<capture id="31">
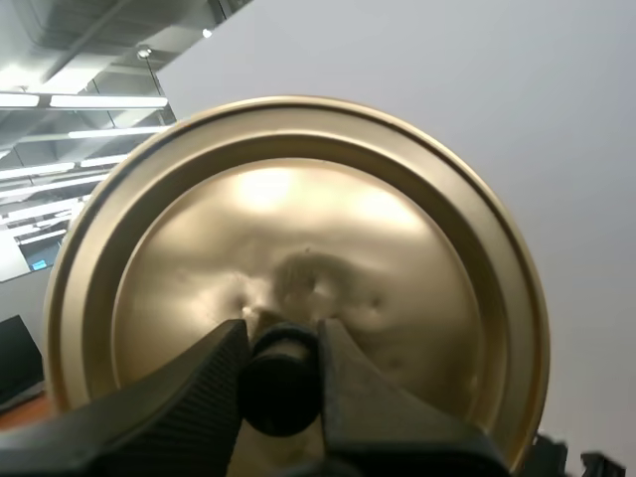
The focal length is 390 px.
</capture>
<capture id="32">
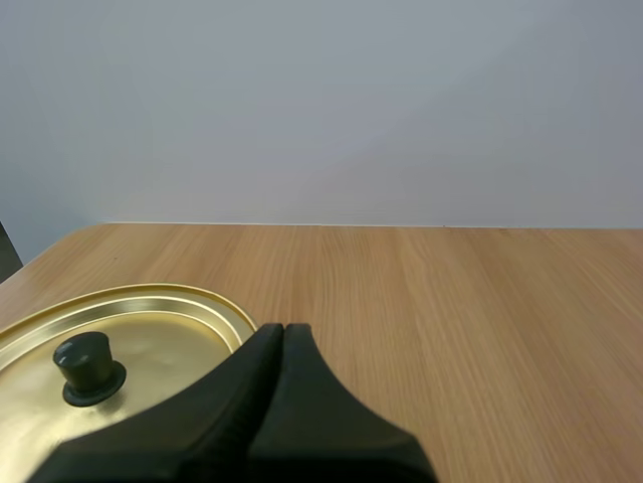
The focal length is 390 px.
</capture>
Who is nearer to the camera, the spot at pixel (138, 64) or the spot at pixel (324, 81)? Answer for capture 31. The spot at pixel (324, 81)
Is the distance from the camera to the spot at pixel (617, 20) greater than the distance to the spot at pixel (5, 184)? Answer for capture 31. No
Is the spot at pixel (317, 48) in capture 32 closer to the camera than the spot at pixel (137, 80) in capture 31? Yes
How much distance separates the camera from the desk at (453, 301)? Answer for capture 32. 0.37 metres
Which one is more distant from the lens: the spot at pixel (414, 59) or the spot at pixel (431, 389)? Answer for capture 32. The spot at pixel (414, 59)
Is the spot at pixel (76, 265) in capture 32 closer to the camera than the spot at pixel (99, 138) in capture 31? Yes
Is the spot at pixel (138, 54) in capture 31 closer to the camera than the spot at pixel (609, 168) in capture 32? No
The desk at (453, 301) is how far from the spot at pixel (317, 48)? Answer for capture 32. 0.29 metres
